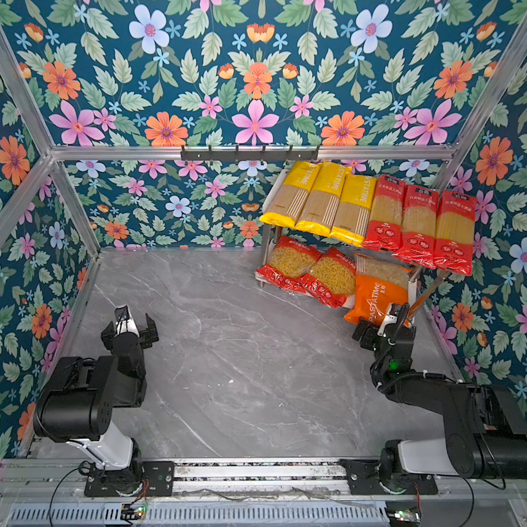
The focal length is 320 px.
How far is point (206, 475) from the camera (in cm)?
77.2
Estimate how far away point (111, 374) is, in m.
0.537
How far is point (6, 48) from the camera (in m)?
0.755
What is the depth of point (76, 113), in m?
0.877
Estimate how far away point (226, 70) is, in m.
0.789
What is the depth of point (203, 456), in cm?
79.4
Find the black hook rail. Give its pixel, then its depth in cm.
(236, 156), 94.0 cm
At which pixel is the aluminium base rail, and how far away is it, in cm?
(16, 492), 74.4 cm
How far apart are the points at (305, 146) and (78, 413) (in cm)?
88.9
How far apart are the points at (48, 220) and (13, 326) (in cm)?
34.2
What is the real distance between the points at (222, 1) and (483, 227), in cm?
85.7
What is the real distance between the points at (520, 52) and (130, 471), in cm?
126.1
